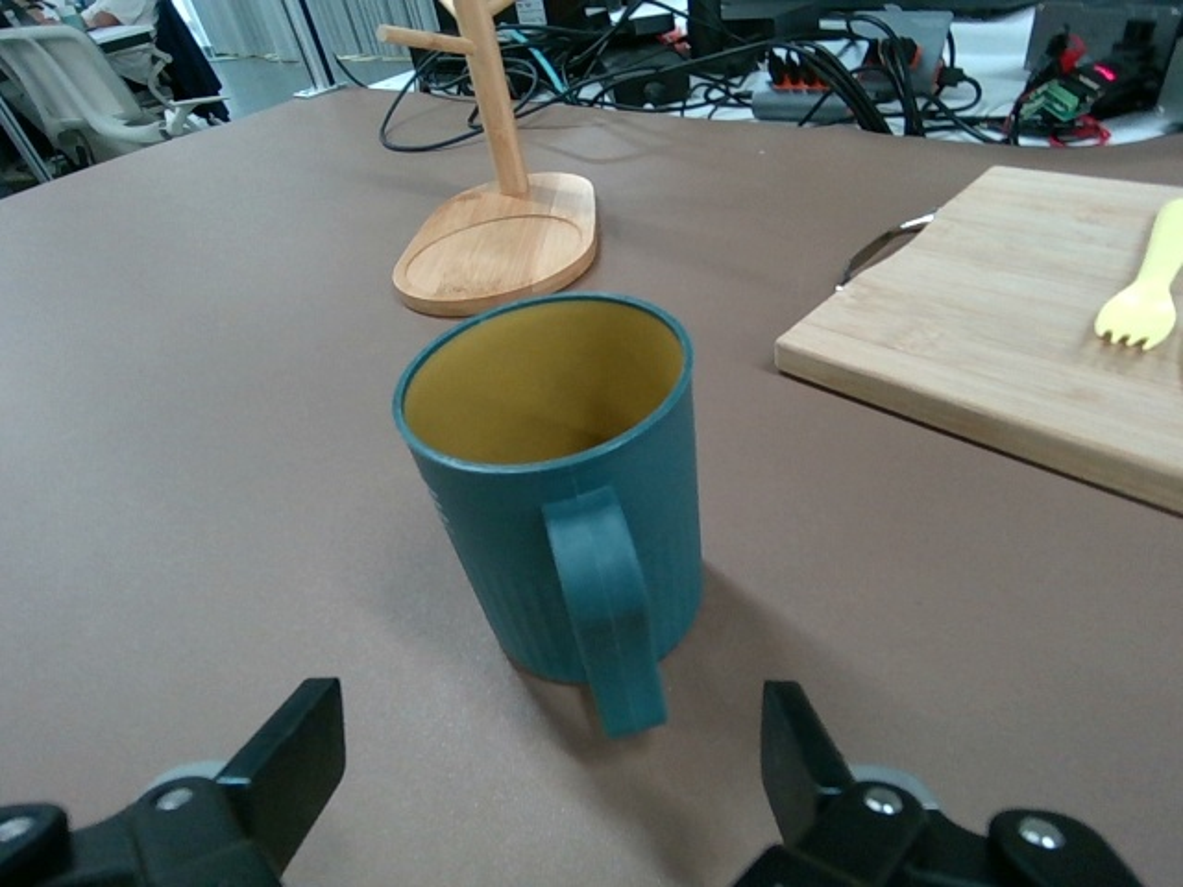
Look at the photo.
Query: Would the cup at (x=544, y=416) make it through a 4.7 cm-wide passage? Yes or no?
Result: no
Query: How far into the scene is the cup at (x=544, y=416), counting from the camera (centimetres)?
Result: Along the camera's viewing axis, the cup at (x=544, y=416) is 24.7 cm out.
